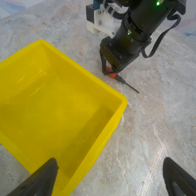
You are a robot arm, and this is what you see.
Determine if the end effector, advanced 10 inches along its pointing direction, would still be short of the bin near <73, 64>. (yes/no)
no
how far left right up down to get on the bin near <73, 64>
Answer in a sentence.
For a straight-on approach to the bin near <73, 64>, shift the end effector 2.9 inches left and 1.8 inches up.
